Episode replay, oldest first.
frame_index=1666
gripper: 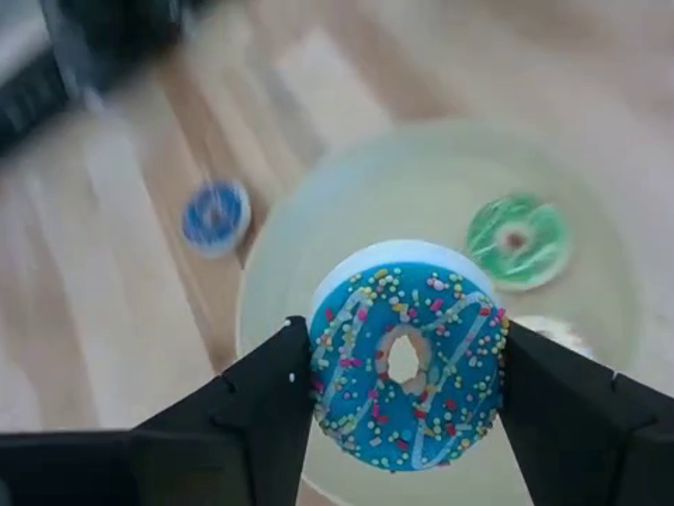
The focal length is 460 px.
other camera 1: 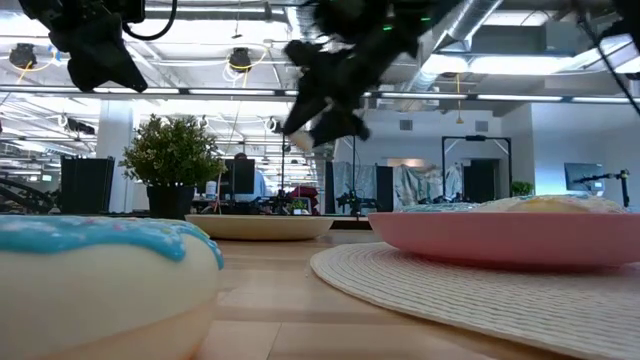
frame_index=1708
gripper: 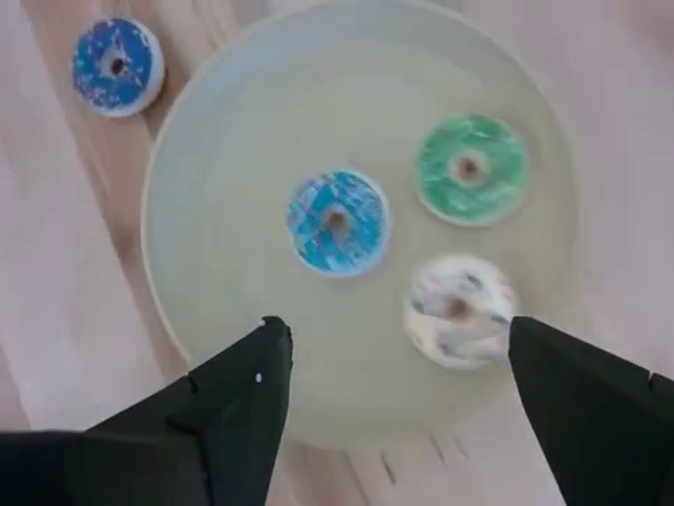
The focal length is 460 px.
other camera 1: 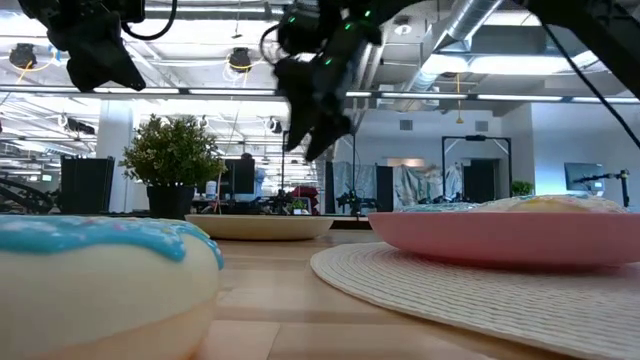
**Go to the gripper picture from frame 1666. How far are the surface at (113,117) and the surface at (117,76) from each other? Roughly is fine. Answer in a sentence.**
The distance is about 37 mm.

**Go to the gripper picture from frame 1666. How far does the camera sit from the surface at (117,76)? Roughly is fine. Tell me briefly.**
Roughly 407 mm from the viewpoint.

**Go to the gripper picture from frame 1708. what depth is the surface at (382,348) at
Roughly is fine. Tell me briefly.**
214 mm.

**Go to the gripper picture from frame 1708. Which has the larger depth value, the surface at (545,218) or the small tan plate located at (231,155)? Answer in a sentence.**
The more distant is the small tan plate located at (231,155).

